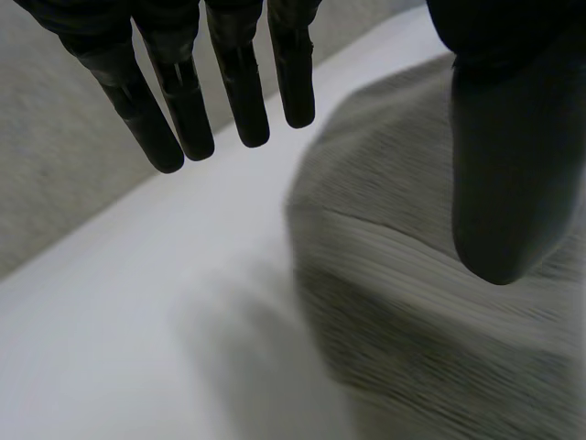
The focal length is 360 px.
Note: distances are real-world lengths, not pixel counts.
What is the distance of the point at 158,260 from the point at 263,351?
7.54 inches

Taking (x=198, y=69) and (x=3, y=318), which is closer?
(x=3, y=318)

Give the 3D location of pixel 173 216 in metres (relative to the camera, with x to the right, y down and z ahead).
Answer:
(-0.144, -0.007, 0.430)

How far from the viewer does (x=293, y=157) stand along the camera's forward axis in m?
0.41

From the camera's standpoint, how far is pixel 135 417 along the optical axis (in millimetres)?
206

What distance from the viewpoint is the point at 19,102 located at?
520mm

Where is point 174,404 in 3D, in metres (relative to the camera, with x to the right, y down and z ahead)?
(-0.067, 0.102, 0.201)

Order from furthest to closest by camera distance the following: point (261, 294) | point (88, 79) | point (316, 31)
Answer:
point (316, 31), point (88, 79), point (261, 294)

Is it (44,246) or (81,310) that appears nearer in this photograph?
(81,310)

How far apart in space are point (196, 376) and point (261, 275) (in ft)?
0.26

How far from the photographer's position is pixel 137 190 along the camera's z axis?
0.62 m

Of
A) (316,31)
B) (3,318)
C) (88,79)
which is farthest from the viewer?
(316,31)

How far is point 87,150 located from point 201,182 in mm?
242

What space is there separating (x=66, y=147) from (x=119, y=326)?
40.7 cm

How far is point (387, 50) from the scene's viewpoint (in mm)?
623

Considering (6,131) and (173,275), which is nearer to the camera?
(173,275)

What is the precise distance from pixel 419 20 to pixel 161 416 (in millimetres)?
792

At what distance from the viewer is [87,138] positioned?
57.8 centimetres

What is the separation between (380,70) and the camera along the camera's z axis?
1.782 ft

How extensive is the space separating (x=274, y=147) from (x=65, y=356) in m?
0.32

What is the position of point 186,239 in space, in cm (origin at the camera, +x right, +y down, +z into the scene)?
(-10.9, 1.7, 36.4)

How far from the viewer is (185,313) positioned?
263 mm

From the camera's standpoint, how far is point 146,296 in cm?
30.8
